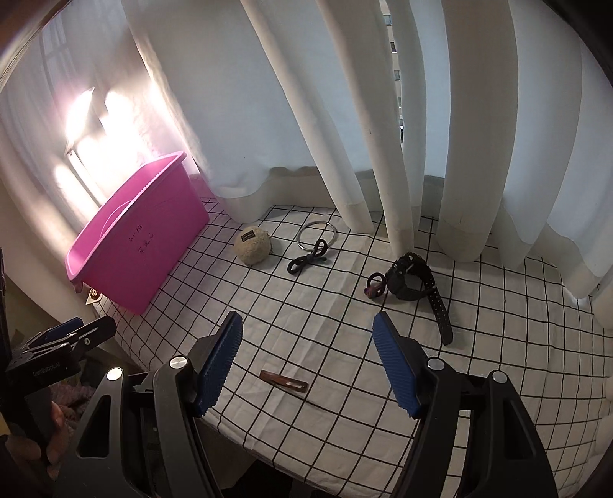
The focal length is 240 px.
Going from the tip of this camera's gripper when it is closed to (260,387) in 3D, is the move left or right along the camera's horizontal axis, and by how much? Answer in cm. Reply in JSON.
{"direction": "left", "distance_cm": 6.6}

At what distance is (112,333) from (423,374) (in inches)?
8.68

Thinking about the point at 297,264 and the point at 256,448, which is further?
the point at 297,264

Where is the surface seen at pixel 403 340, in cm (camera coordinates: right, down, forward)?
(4.0, 3.3, 8.9)

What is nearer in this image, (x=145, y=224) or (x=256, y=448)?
(x=256, y=448)

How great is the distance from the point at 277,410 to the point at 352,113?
432 millimetres

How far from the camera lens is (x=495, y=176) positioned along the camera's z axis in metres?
0.198

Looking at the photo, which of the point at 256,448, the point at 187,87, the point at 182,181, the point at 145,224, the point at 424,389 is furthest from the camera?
the point at 182,181

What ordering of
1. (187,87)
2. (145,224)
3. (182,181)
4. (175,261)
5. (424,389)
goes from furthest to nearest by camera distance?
1. (175,261)
2. (182,181)
3. (145,224)
4. (187,87)
5. (424,389)

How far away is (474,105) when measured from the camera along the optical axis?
5.96 inches

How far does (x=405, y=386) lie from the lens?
72mm

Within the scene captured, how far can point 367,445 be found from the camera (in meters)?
0.209

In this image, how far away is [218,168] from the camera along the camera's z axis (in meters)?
0.404

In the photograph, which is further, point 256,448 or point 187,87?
point 187,87

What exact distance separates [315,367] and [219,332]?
22.6 centimetres

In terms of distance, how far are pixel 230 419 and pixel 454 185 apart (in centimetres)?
42.6

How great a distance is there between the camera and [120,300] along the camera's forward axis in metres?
0.361

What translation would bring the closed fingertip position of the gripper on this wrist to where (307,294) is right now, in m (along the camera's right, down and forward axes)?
(-0.002, 0.014, 0.227)

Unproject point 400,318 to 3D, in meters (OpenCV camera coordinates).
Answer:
(0.126, 0.077, 0.299)

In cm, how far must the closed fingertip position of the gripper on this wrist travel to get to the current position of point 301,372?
19.1

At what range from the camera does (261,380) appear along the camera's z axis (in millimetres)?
291

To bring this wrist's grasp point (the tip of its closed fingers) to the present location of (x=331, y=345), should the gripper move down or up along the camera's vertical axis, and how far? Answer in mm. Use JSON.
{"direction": "down", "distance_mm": 76}

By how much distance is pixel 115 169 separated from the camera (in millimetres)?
557

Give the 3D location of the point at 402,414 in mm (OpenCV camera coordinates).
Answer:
(113, 182, 222)

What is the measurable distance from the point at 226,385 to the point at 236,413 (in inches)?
1.80

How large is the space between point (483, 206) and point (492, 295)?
0.138 m

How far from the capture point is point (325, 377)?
0.276 metres
